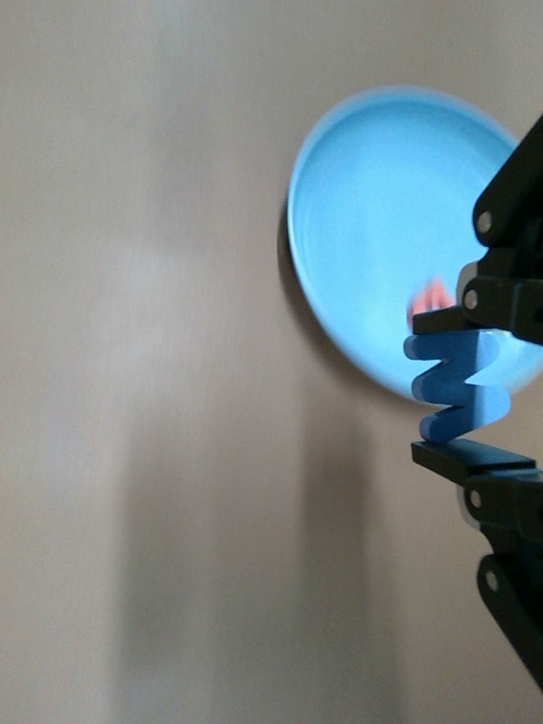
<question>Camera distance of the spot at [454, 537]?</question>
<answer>About 25.8 cm.</answer>
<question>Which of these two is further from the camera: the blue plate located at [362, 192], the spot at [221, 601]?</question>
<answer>The blue plate located at [362, 192].</answer>
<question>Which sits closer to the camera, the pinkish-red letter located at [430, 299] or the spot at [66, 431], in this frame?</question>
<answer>The spot at [66, 431].</answer>
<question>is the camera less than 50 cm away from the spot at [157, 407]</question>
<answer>Yes.</answer>
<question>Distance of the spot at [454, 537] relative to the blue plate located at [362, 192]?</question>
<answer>About 21.9 cm.</answer>
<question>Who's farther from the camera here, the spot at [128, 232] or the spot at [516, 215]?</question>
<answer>The spot at [128, 232].</answer>
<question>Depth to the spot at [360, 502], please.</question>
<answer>About 24.8 cm.</answer>
